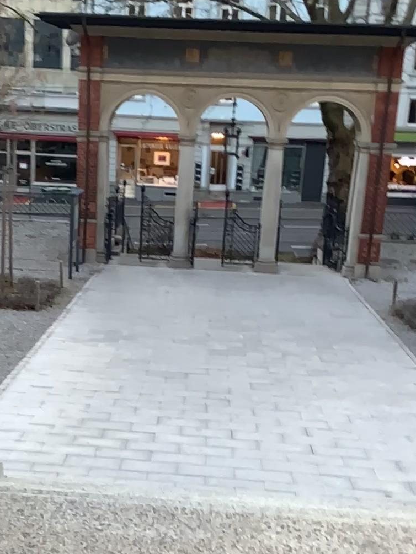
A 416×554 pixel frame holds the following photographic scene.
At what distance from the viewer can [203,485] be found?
4.21 m

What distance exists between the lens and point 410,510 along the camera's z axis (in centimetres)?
382

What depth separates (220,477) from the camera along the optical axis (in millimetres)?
4307

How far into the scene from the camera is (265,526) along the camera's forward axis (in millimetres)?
3324

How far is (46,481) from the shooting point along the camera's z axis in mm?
4125

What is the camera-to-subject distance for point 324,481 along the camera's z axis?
4.18m
